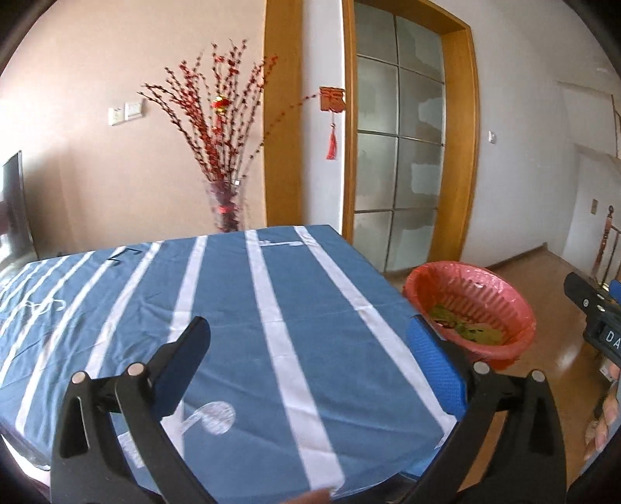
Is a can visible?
no
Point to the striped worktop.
[241, 310]
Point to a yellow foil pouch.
This image doesn't seem to have a yellow foil pouch in it.
